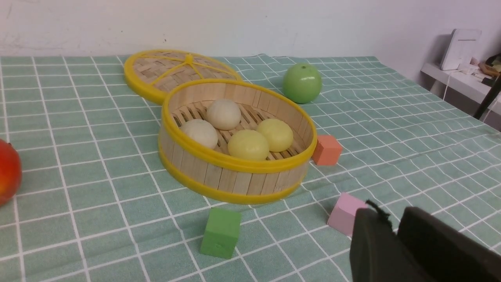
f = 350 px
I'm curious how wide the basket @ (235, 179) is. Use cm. For the basket @ (235, 179), the width is 19.9 cm.
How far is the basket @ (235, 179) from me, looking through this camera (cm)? The range from the camera to the basket @ (235, 179) is 42.6 cm.
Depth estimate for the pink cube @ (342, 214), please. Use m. The z-distance from the camera to the pink cube @ (342, 214) is 0.427 m.
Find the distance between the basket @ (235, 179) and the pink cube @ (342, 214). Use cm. The distance of the basket @ (235, 179) from the pink cube @ (342, 214) is about 13.6 cm.
